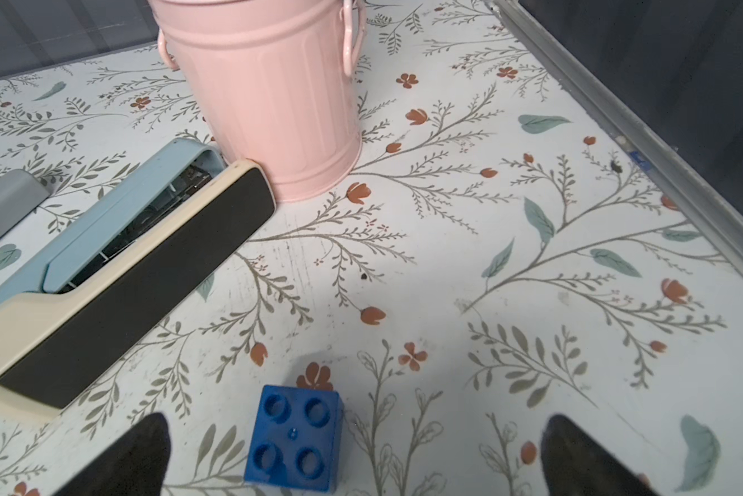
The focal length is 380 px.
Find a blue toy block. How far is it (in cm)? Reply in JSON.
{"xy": [294, 447], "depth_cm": 13.8}
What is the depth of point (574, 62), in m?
0.328
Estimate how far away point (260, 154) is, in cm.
20.4
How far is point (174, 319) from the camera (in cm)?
19.4
